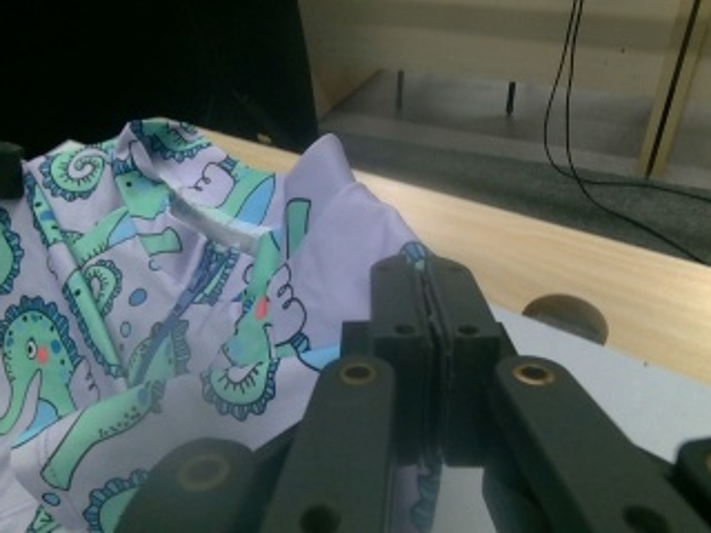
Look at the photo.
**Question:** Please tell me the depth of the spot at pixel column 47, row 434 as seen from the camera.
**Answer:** approx. 15.9cm

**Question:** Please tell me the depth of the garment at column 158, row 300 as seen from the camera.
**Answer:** approx. 20.0cm

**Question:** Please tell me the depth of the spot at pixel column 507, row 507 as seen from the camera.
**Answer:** approx. 6.7cm

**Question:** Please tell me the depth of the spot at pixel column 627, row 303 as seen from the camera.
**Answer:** approx. 28.7cm

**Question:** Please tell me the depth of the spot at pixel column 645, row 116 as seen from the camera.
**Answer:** approx. 149.1cm

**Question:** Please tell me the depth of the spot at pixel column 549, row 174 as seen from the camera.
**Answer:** approx. 139.9cm

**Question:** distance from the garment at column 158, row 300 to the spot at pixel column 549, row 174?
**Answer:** approx. 139.6cm

